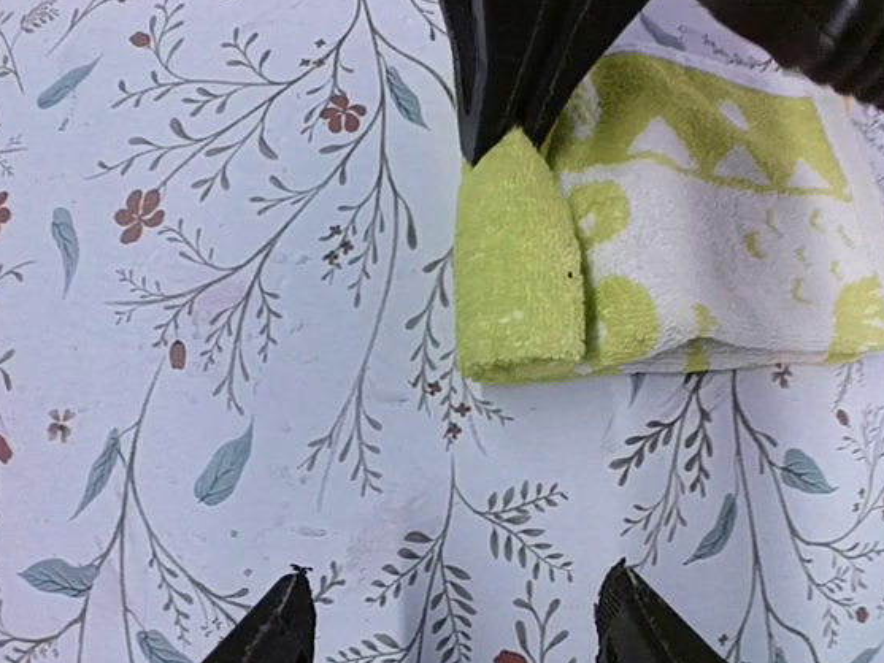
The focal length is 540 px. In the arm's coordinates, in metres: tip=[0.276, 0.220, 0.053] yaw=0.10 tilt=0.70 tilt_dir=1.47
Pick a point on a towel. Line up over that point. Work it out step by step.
Towel: pixel (692, 226)
Spot straight below the gripper: (428, 554)
Offset right in the image ≈ 0.084 m
Offset up in the image ≈ 0.094 m
Image right, in the arm's axes = (cos(yaw), sin(yaw)) = (cos(0.10), sin(0.10)) = (0.995, 0.100)
Image up, in the arm's axes = (-sin(yaw), cos(yaw)) = (-0.100, 0.995)
Move = offset right × image right + offset up × image up = 0.084 × (0.995, 0.100) + 0.094 × (-0.100, 0.995) = (0.074, 0.102) m
New position = tip + move = (0.276, 0.220) + (0.074, 0.102) = (0.350, 0.322) m
Length of the move = √(0.074² + 0.102²) = 0.126 m
Lined up before moving (within 0.02 m)? 0.126 ≥ 0.02, so no
